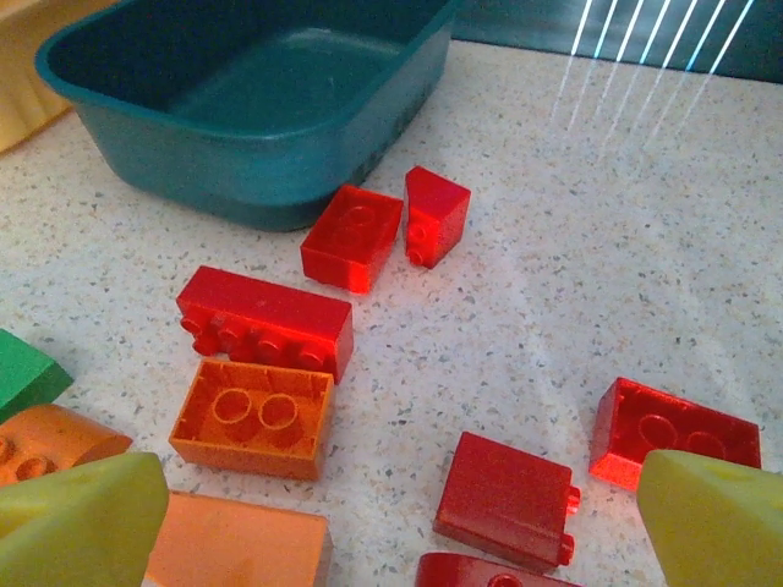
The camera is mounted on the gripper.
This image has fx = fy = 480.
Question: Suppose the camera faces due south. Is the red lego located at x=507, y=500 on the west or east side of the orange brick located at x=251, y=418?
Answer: west

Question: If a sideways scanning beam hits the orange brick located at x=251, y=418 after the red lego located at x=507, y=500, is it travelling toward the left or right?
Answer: left

